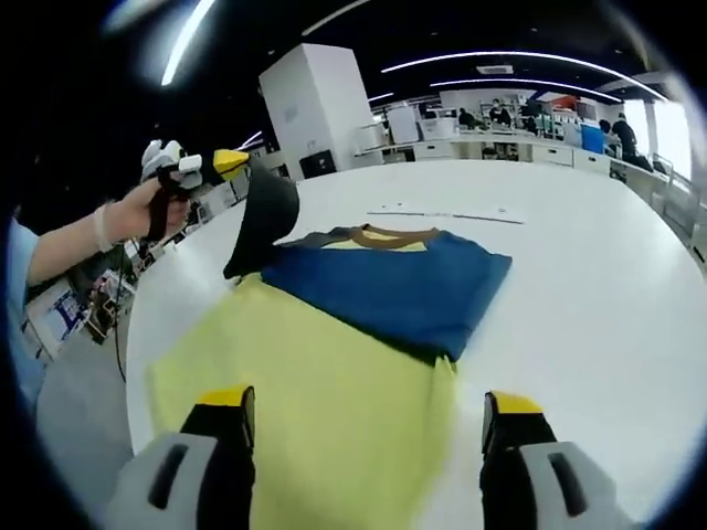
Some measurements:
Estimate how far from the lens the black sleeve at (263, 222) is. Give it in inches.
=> 11.4 in
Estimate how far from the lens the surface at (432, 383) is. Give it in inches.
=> 5.5 in
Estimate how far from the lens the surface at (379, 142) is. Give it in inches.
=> 83.0 in
